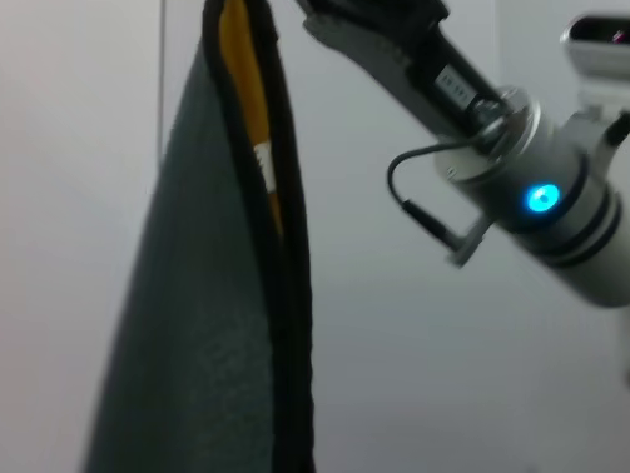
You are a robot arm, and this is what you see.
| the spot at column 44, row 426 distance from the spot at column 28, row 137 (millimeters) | 253 |
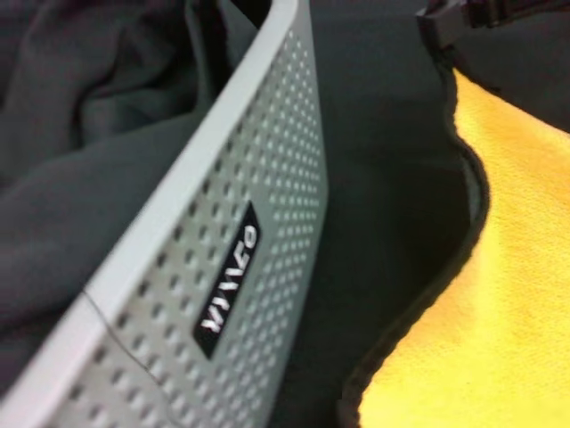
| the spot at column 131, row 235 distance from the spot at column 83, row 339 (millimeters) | 30 |
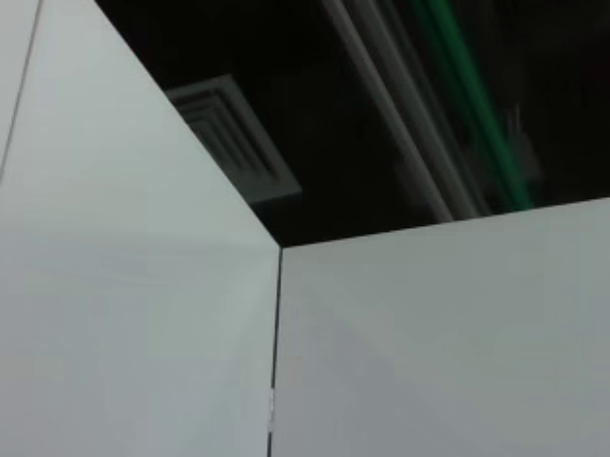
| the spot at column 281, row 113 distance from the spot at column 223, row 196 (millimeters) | 2458 |
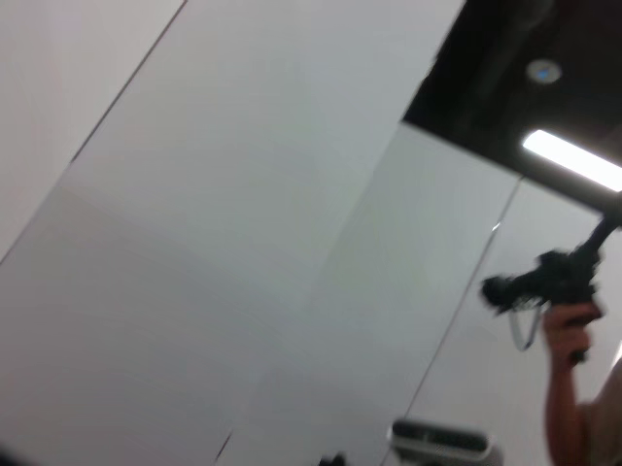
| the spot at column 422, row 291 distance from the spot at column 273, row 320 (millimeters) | 745 |
